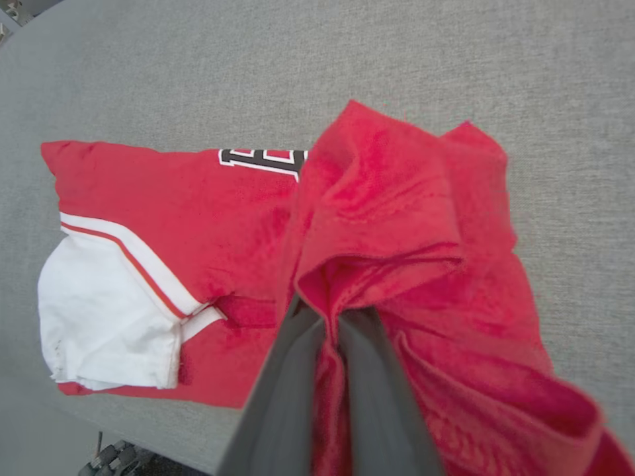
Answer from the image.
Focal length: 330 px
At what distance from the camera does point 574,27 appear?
~6.1 inches
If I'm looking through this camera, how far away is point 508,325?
~5.2 inches
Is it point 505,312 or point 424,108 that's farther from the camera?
point 424,108
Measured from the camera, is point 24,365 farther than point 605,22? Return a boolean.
true
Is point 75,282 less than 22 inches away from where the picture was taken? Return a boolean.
true
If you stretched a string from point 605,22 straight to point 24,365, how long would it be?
~19.2 inches
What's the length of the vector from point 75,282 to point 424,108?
~10.0 inches
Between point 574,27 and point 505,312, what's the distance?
~5.8 inches
